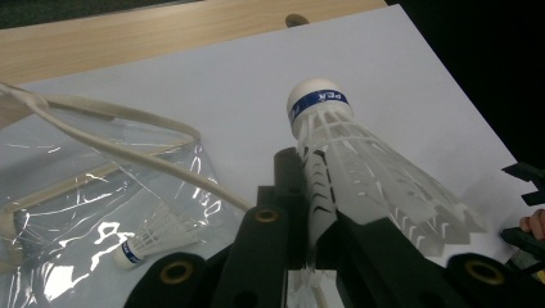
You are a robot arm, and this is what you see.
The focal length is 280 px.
In this photo, of the point at 156,31 and the white shuttlecock at pixel 347,159, the one closer to the camera is the white shuttlecock at pixel 347,159.
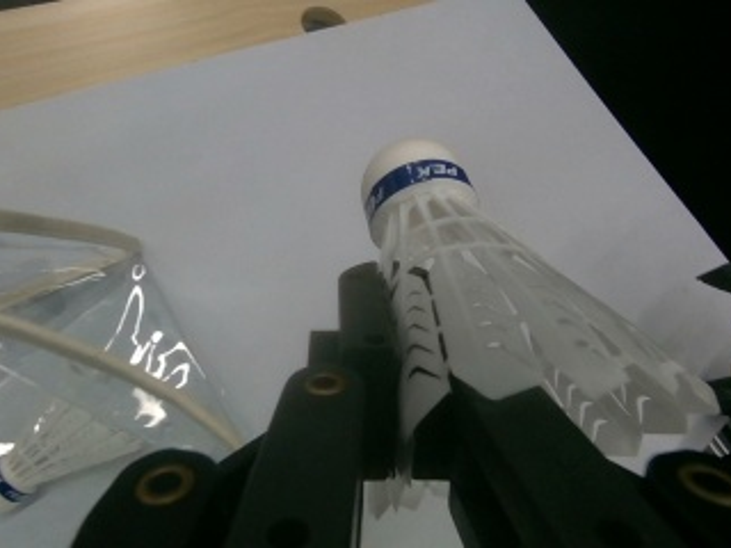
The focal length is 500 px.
In this photo, of the point at 396,329 and the point at 12,224, the one closer to the camera is the point at 396,329.
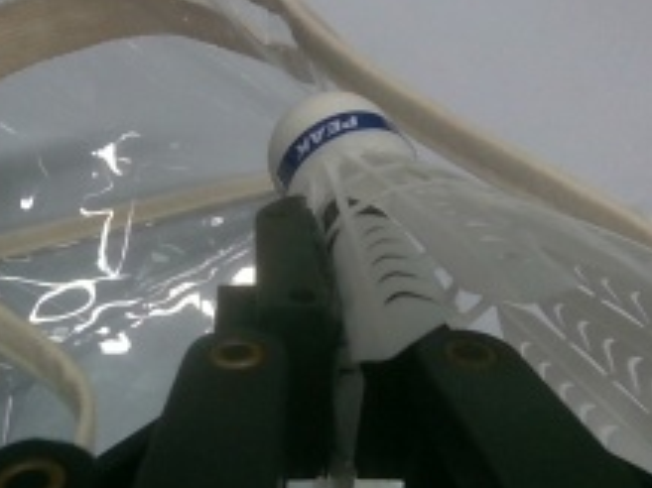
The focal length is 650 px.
In this photo, of the point at 10,138 and the shuttlecock at pixel 397,224, the one closer to the camera is the shuttlecock at pixel 397,224.
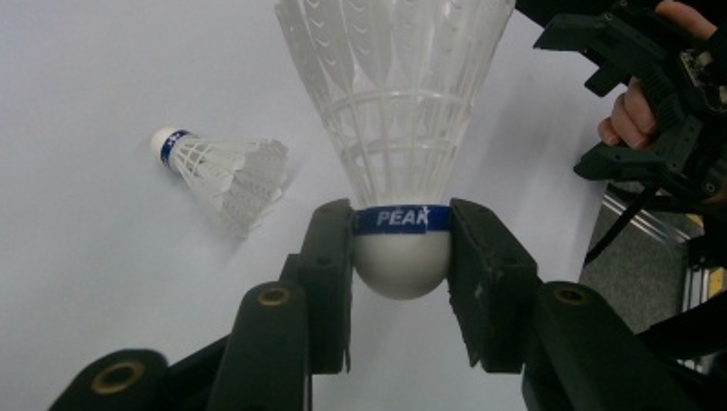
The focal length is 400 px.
In this photo, of the point at 636,315 and the held shuttlecock at pixel 400,161, the one closer to the camera is the held shuttlecock at pixel 400,161.
